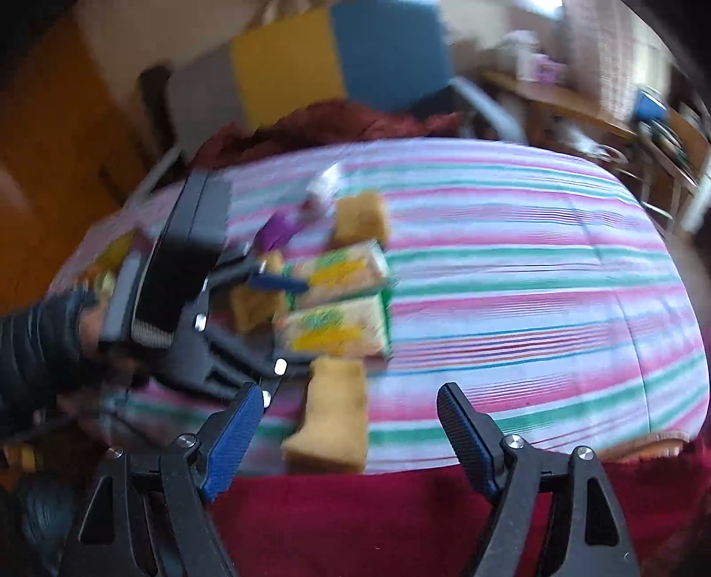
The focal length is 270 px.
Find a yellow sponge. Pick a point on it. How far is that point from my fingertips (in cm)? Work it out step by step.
Where the fingertips would meet: pixel (351, 385), depth ≈ 12.9 cm
Yellow sponge: pixel (361, 217), depth ≈ 28.6 cm
Forward = object depth - fingertip depth = 28.6 - 12.9 = 15.7 cm
Right of the fingertips ≈ 1.2 cm
Down from the fingertips ≈ -13.8 cm
Straight-line distance = sqrt(forward^2 + right^2 + down^2) = sqrt(15.7^2 + 1.2^2 + (-13.8)^2) = 20.9 cm
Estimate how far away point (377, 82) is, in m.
0.676
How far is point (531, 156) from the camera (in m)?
0.355
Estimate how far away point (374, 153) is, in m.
0.410
